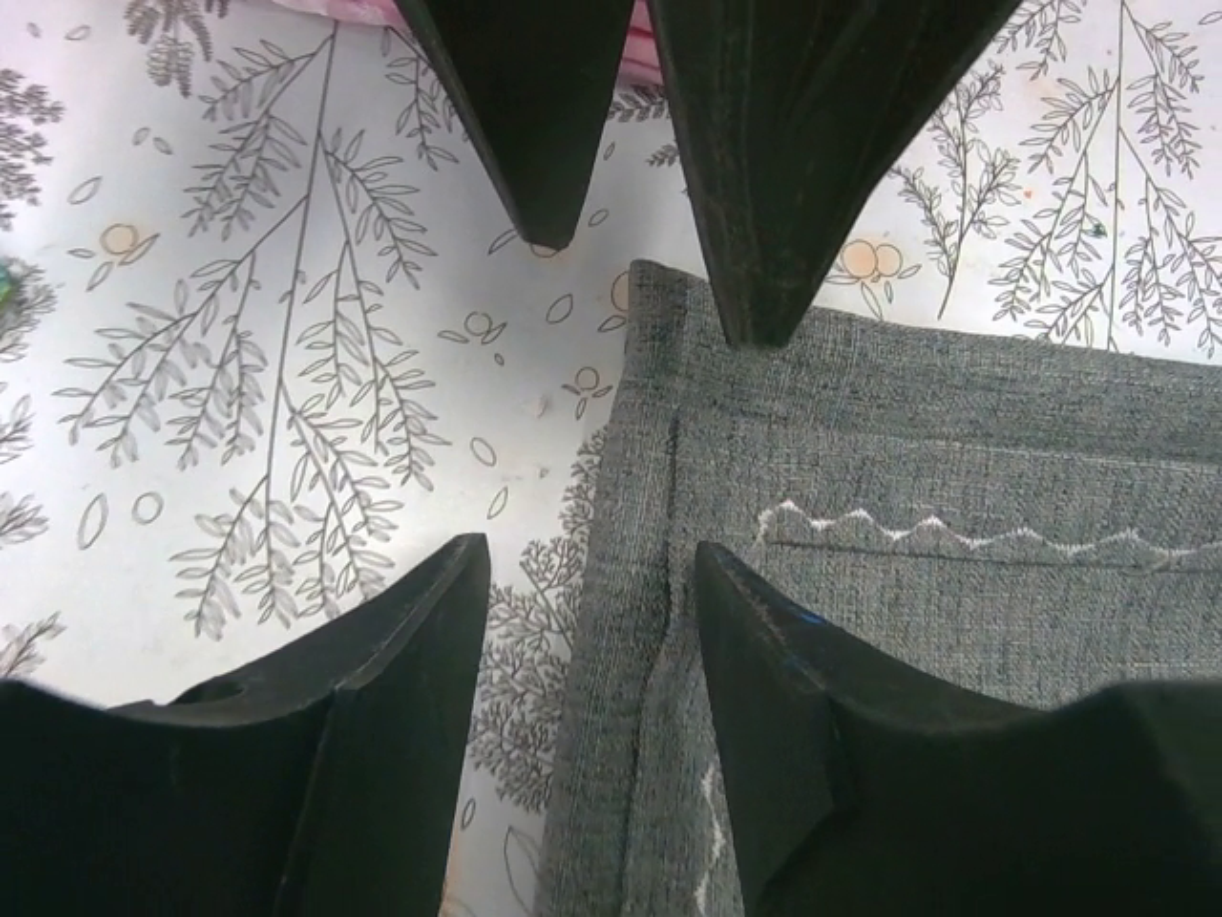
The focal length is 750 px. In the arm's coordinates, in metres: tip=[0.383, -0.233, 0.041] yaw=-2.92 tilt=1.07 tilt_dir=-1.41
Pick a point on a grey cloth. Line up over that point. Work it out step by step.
Grey cloth: pixel (995, 507)
Spot straight below the gripper: (581, 561)
Gap right in the image ≈ 0.100 m
Gap up in the image ≈ 0.014 m
Image right, in the arm's axes = (cos(yaw), sin(yaw)) = (cos(-2.92), sin(-2.92)) = (-0.976, -0.220)
Image up, in the arm's axes = (-sin(yaw), cos(yaw)) = (0.220, -0.976)
Move = gap right × image right + gap up × image up = 0.100 × (-0.976, -0.220) + 0.014 × (0.220, -0.976) = (-0.095, -0.036) m
Target = tip + move = (0.383, -0.233) + (-0.095, -0.036) = (0.288, -0.269) m
Distance to move = √((-0.095)² + (-0.036)²) = 0.102 m
Already lined up (within 0.02 m)? 0.102 ≥ 0.02, so no
